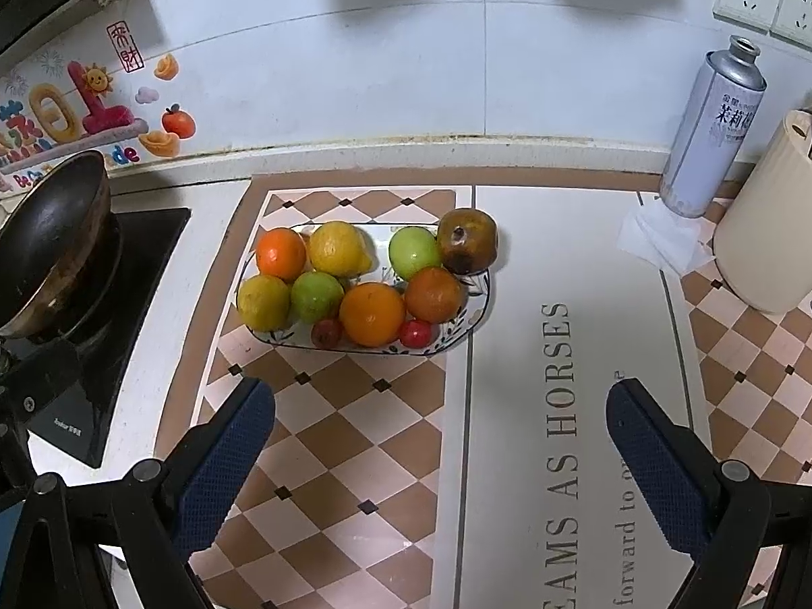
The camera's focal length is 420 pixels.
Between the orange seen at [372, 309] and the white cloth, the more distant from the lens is the white cloth.
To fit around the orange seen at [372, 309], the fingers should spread 62 millimeters.
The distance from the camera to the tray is 403 millimeters.
